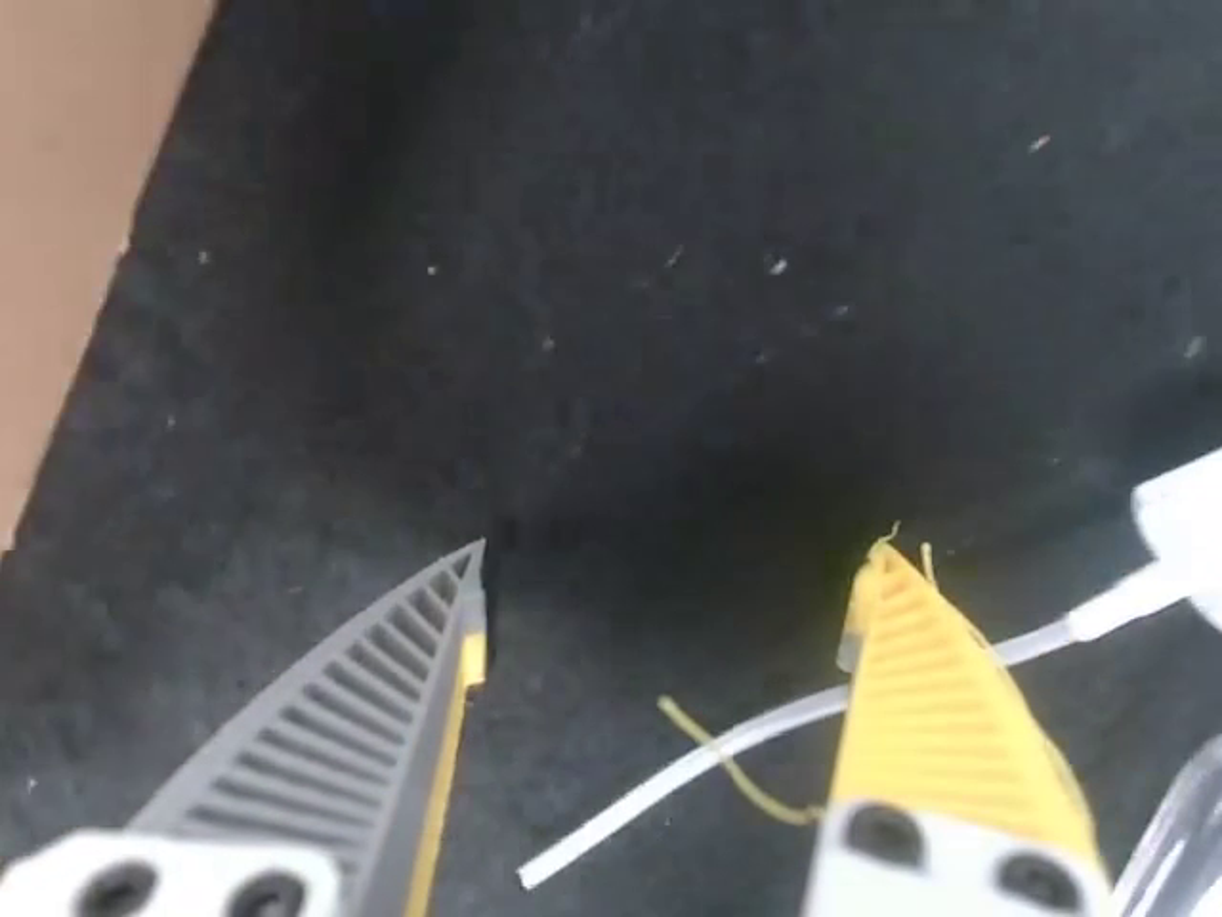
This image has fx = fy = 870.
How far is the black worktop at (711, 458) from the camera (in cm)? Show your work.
True size ≈ 16.6 cm
Endpoints: (48, 458), (1198, 458)
Size in the image = 1198 − 48 = 1150 px
Distance from the camera = focal length × true size / size in the image = 870 × 16.6 / 1150 = 12.6 cm
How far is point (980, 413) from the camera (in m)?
0.122
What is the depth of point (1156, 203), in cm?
11.4
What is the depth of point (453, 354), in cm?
12.2
